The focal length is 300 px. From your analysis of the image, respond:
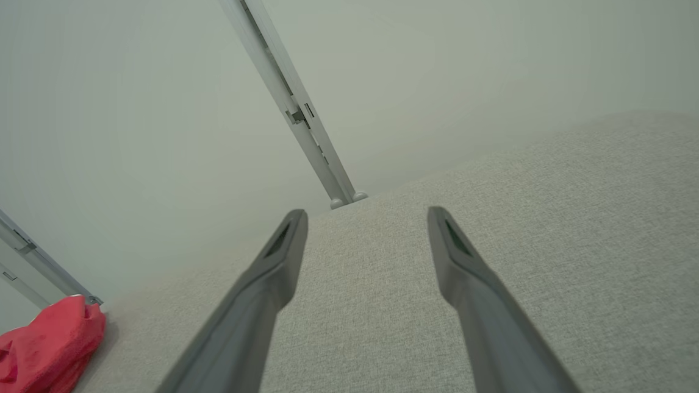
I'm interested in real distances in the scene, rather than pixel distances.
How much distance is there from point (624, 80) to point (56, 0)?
128.5 cm

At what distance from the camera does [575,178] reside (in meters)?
0.315

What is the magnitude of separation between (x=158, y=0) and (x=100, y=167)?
49.0 centimetres

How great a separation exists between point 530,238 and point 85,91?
0.993 meters

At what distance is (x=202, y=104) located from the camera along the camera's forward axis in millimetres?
737

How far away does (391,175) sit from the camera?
788mm

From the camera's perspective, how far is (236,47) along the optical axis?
669 millimetres

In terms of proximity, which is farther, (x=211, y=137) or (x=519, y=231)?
(x=211, y=137)

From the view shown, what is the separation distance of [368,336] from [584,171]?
28.8 centimetres

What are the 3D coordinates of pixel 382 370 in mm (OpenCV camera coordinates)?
(25, 132, 228)

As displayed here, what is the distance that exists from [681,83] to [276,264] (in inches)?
39.14

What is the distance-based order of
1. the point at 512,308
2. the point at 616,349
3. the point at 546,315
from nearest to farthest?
the point at 512,308 < the point at 616,349 < the point at 546,315

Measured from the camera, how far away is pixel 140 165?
2.724ft

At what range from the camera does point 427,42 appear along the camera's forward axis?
0.632 m

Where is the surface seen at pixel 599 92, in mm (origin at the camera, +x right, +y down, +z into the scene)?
(572, -238, 659)

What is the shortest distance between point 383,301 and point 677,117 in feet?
1.402

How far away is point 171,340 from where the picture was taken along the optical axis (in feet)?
1.215

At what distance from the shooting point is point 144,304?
1.618 feet

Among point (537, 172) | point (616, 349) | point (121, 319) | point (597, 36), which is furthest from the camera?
point (597, 36)

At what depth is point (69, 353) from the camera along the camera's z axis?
1.229ft

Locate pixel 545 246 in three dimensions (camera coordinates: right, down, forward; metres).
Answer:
(0.171, 0.044, 0.257)

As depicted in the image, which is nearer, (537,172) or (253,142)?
(537,172)

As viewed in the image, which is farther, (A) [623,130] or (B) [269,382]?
(A) [623,130]
